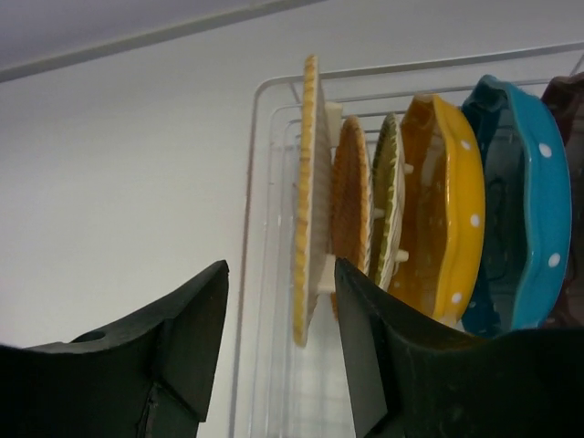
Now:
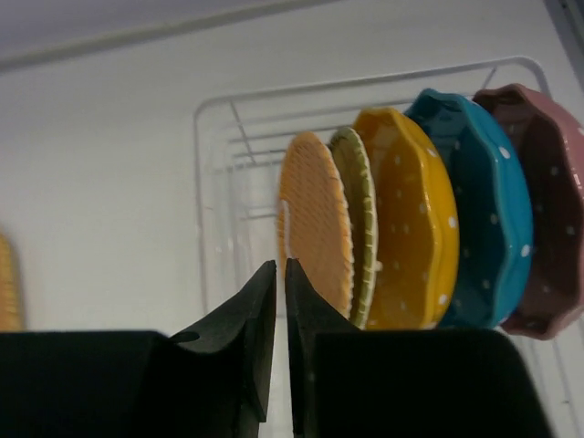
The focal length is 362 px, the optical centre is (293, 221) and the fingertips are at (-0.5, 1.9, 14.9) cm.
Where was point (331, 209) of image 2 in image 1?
[358, 194]
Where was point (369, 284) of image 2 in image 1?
[381, 272]
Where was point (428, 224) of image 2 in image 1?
[446, 219]
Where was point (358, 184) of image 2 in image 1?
[388, 172]
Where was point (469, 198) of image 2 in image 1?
[515, 197]
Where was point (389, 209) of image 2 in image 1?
[432, 200]
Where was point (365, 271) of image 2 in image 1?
[380, 259]
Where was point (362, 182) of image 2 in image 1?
[390, 171]
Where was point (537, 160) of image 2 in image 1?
out of view
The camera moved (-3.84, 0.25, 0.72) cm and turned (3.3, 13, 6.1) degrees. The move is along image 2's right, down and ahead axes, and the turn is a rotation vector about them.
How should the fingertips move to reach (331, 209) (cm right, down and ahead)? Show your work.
In image 1: (358, 194)
Lens distortion: small
Without the rotation = (358, 194) rotated by (-3.3, -13, -6.1) degrees = (273, 213)
Shift in x = 273 - 331 = -58 px
Pixels from centre = 273 - 293 = -20 px
Depth = (focal length × move right - pixels from centre × move ahead) / shift = (362 × (-3.84) - (-20) × 0.72) / (-58) = (-1390.08 - (-14.4)) / (-58) = -1375.68 / (-58) = 23.7 cm
Right of the camera = (x - centre x) × depth / focal length = (331 - 293) × 23.7 / 362 = 2.5 cm
Down from the camera = (y - centre y) × depth / focal length = (209 - 221) × 23.7 / 362 = -0.8 cm
From the fingertips = (right, down, depth) - fingertips = (2.5, -0.8, 23.7) - (-0.5, 1.9, 14.9) = (3.0, -2.7, 8.8) cm
Would the fingertips close on that exact spot? no
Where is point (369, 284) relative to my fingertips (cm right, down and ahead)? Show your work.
In image 1: (381, 272)
Lens distortion: small
Without the rotation = (381, 272) rotated by (-3.3, -13, -6.1) degrees = (304, 286)
Shift in x = 304 - 369 = -65 px
Pixels from centre = 304 - 293 = 11 px
Depth = (focal length × move right - pixels from centre × move ahead) / shift = (362 × (-3.84) - 11 × 0.72) / (-65) = (-1390.08 - 7.92) / (-65) = -1398 / (-65) = 21.5 cm
Right of the camera = (x - centre x) × depth / focal length = (369 - 293) × 21.5 / 362 = 4.5 cm
Down from the camera = (y - centre y) × depth / focal length = (284 - 221) × 21.5 / 362 = 3.7 cm
From the fingertips = (right, down, depth) - fingertips = (4.5, 3.7, 21.5) - (-0.5, 1.9, 14.9) = (5.0, 1.8, 6.6) cm
Would the fingertips close on that exact spot? no
